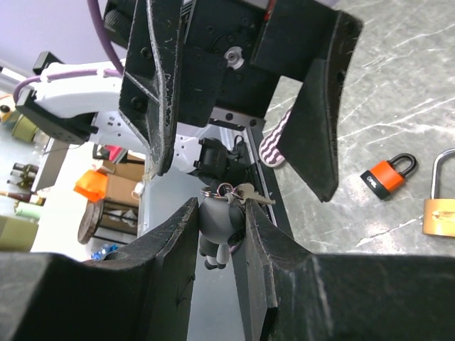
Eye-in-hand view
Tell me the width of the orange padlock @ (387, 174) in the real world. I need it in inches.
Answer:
1.7 inches.
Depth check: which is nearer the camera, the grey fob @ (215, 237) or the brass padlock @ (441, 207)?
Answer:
The grey fob.
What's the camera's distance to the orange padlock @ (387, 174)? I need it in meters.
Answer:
0.396 meters.
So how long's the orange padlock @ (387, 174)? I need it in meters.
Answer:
0.073 meters.
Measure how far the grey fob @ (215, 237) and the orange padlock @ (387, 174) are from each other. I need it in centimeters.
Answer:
34.9 centimeters.
